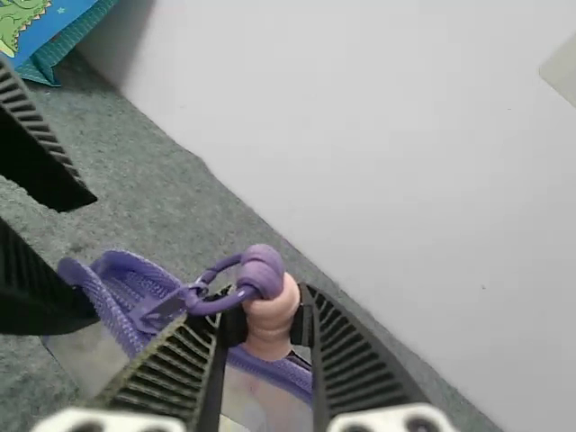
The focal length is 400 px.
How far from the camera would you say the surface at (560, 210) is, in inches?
17.5

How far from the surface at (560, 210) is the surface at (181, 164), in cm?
45.2

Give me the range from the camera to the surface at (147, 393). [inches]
3.1

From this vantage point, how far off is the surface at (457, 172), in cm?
46.8

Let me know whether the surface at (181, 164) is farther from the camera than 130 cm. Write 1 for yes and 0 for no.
0

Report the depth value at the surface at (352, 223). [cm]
53.6

